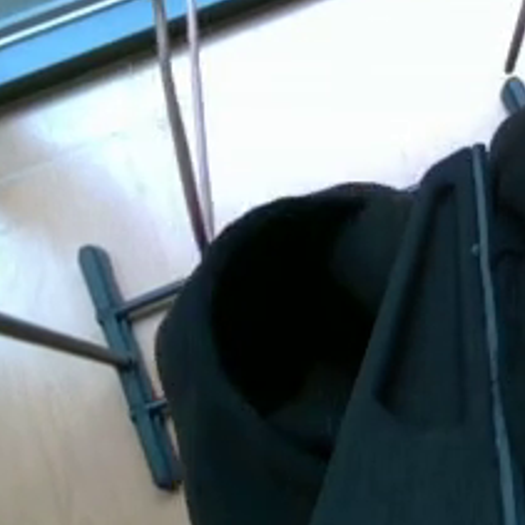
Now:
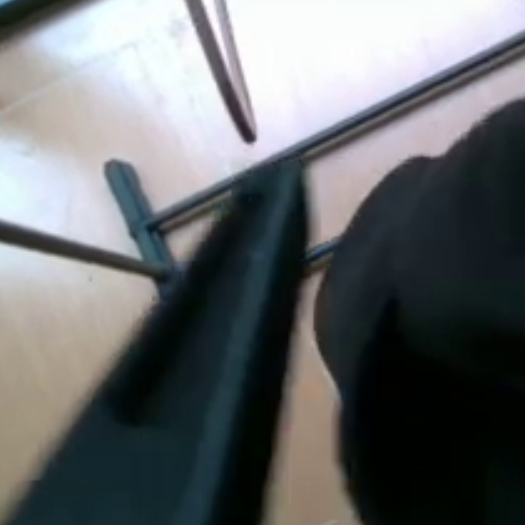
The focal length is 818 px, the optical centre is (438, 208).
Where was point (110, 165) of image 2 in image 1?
[85, 250]
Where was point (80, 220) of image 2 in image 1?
[49, 303]
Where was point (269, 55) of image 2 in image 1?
[252, 154]
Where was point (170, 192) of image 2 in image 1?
[142, 282]
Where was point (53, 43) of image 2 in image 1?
[41, 126]
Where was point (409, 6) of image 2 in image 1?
[391, 117]
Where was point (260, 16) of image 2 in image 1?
[246, 116]
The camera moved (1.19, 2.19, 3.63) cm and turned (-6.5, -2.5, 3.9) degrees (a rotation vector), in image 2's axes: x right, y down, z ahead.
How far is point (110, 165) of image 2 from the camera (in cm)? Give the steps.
Same point in image 1: (85, 250)
Lens distortion: small
With the camera's turn undone = (85, 250) rotated by (6.5, 2.5, -3.9) degrees = (127, 180)
Disparity in x = 127 - 110 = 17 px
Pixels from centre = 127 - 438 = -311 px
Depth = (focal length · move right - pixels from centre · move ahead) / disparity = (818 · 1.19 - (-311) · 3.63) / 17 = (973.42 - (-1128.93)) / 17 = 2102.35 / 17 = 123.7 cm
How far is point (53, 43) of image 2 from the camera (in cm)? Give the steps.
Same point in image 1: (41, 126)
Lens distortion: small
With the camera's turn undone = (41, 126) rotated by (6.5, 2.5, -3.9) degrees = (71, 60)
Disparity in x = 71 - 53 = 18 px
Pixels from centre = 71 - 438 = -367 px
Depth = (focal length · move right - pixels from centre · move ahead) / disparity = (818 · 1.19 - (-367) · 3.63) / 18 = (973.42 - (-1332.21)) / 18 = 2305.63 / 18 = 128.1 cm
